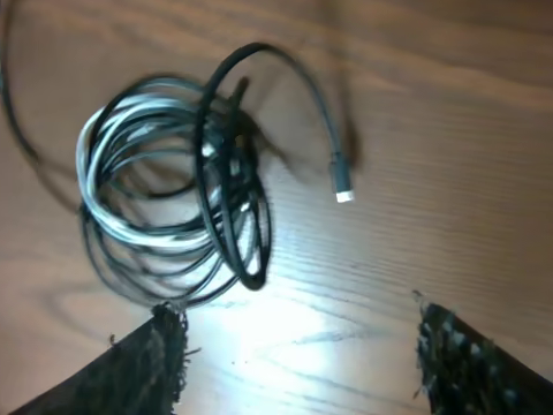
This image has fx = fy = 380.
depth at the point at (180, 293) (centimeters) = 31.1
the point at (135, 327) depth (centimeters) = 32.8
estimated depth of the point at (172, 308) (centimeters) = 31.7
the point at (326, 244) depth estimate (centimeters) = 28.1
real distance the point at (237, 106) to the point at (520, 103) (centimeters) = 18.7
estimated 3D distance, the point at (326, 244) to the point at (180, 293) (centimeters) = 12.8
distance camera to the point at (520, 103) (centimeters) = 23.4
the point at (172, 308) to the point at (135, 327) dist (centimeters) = 4.1
